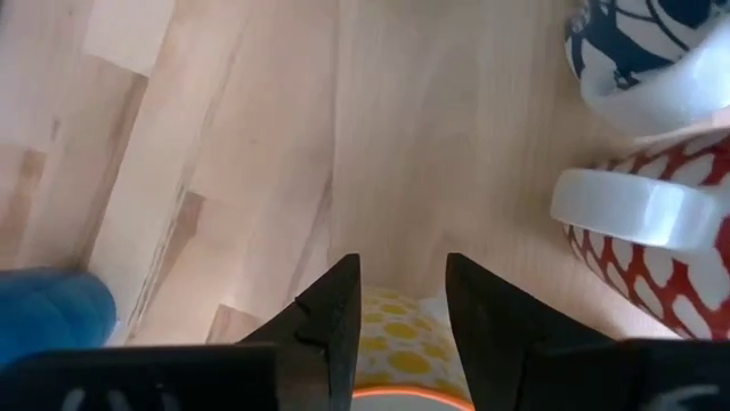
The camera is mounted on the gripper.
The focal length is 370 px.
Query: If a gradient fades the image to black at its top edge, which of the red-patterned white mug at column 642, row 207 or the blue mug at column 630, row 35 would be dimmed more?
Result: the blue mug
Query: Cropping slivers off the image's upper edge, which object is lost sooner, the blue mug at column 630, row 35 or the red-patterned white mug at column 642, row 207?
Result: the blue mug
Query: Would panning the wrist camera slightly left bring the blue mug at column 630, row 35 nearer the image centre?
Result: no
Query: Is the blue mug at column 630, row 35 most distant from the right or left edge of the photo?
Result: left
